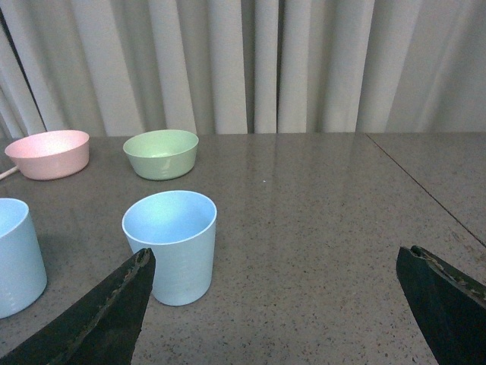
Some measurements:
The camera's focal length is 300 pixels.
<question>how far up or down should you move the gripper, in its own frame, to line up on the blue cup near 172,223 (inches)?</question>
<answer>down 4</answer>
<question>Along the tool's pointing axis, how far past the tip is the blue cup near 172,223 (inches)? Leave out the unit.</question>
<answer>6</answer>
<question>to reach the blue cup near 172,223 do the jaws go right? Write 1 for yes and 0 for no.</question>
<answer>0</answer>
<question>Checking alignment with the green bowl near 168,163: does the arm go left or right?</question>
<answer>left</answer>
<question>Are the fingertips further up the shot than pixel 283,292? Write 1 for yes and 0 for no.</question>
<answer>1</answer>
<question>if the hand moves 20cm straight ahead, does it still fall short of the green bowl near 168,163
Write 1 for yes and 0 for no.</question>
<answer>1</answer>
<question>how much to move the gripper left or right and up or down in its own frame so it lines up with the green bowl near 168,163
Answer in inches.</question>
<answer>left 5 and down 5</answer>
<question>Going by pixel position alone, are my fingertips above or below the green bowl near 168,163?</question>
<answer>below</answer>
